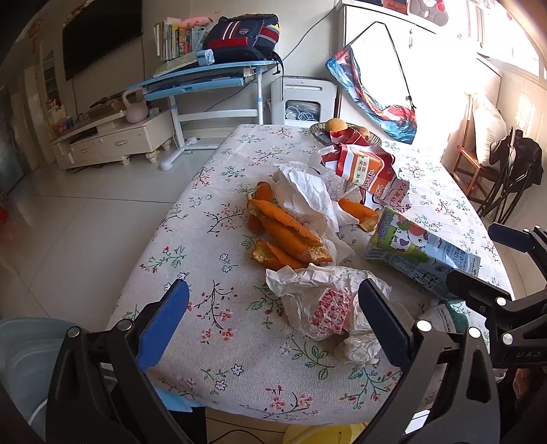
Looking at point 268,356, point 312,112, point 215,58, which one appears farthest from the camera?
point 312,112

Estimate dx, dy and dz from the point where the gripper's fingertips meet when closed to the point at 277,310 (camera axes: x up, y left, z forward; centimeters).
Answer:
(-3.8, -0.4, 3.2)

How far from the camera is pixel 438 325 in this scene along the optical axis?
116 mm

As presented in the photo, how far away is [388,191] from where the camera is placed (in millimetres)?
242

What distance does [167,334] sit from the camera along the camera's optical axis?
0.078 meters

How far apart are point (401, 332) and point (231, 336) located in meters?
0.126

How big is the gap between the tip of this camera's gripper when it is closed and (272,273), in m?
0.029

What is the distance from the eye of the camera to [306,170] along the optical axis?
20.3cm

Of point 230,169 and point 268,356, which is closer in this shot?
point 268,356

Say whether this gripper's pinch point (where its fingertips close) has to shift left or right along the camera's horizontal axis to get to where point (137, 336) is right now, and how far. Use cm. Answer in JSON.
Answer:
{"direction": "left", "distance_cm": 5.1}

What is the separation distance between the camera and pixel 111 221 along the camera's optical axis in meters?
0.871

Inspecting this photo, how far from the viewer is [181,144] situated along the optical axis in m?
1.308

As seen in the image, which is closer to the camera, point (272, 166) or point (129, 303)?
point (129, 303)

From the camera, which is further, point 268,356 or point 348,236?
point 348,236

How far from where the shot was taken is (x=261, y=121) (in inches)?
44.25

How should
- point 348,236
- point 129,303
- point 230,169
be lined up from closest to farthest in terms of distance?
point 129,303 → point 348,236 → point 230,169

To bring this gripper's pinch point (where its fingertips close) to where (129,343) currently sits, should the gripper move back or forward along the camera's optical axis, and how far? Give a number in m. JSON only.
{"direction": "back", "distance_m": 0.077}

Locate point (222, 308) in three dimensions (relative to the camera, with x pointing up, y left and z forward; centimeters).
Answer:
(-7.3, 4.2, 16.3)

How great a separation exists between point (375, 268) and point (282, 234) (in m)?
0.100

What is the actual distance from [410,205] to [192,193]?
28.9 cm

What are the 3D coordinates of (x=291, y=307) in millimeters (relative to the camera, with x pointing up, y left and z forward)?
(-63, -14, 148)

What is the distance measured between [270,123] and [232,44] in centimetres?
55.9

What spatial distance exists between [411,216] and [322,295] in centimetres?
19.7

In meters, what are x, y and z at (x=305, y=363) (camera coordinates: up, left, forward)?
(-0.105, -0.024, 0.129)

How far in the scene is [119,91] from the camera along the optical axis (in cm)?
115.1

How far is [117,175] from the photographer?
1192 millimetres

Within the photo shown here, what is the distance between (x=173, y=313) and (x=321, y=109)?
118.7cm
